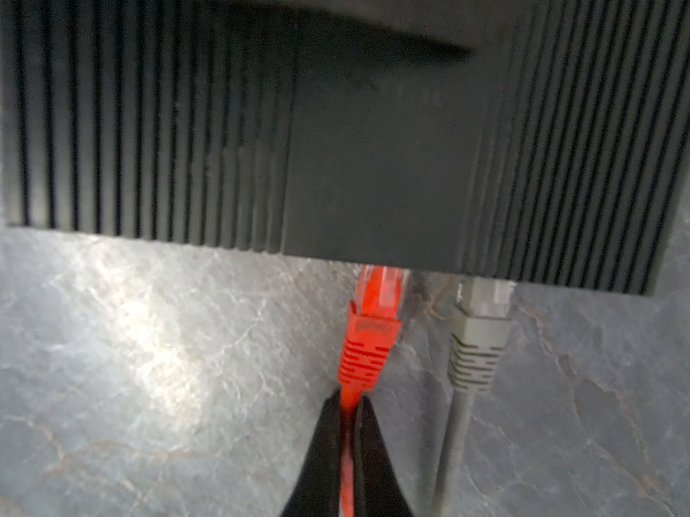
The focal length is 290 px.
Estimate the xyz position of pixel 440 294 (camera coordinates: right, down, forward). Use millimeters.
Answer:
(31, 11, 95)

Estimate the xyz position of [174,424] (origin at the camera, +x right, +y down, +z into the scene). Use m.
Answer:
(-0.055, 0.049, 0.094)

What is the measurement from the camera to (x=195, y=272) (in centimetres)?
8.5

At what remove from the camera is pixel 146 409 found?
9.2 centimetres

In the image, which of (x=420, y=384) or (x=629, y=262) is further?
(x=420, y=384)

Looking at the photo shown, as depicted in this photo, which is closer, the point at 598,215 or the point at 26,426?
the point at 598,215

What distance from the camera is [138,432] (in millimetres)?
93

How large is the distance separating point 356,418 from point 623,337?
100 mm

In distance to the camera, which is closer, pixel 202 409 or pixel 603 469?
pixel 202 409

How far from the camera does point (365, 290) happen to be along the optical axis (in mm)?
77

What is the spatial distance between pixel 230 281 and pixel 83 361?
4.9 cm

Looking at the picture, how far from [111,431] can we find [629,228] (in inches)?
5.94

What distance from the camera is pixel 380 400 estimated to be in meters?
0.100

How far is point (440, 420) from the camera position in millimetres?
104

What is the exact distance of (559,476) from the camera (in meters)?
0.114

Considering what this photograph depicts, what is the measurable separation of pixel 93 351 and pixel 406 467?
10.8 centimetres

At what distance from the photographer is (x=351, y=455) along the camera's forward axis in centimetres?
7.9

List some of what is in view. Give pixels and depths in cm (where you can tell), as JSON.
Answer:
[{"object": "black ribbed plastic switch", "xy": [372, 156]}, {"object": "thin orange cable", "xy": [346, 474]}, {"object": "grey plug", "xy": [478, 340], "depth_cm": 8.0}]
